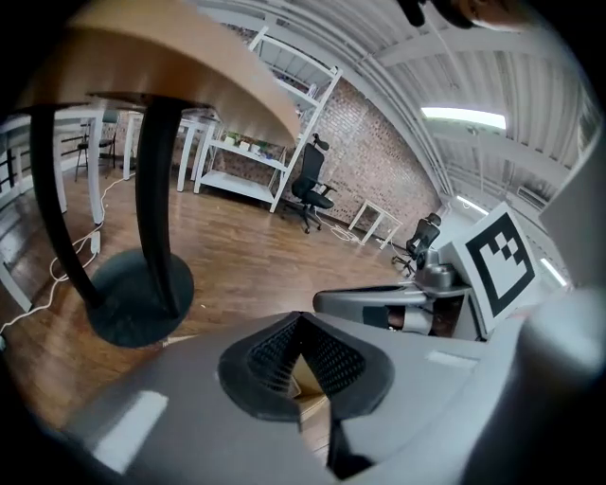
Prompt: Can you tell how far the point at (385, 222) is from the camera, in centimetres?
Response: 351.0 centimetres

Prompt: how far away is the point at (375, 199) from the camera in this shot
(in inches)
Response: 115.4 inches

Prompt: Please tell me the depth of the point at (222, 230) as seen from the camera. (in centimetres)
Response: 107.2 centimetres

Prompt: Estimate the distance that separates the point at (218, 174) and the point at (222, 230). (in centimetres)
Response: 110.2 centimetres

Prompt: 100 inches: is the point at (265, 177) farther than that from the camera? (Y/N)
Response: N

